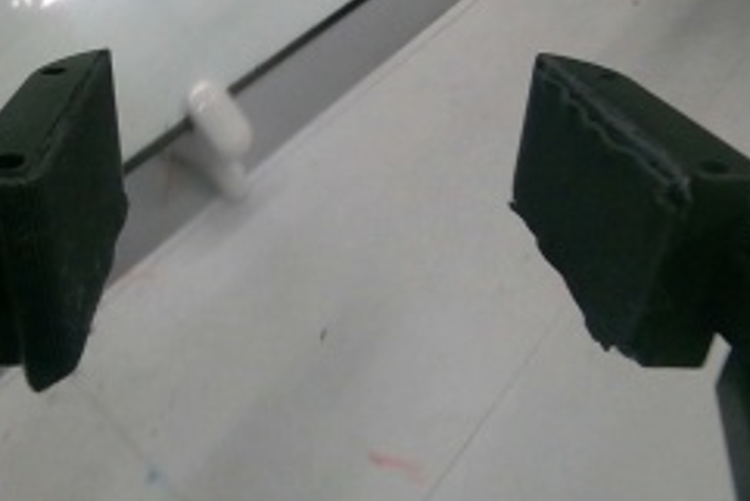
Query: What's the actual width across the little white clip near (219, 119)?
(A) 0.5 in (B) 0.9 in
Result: (A) 0.5 in
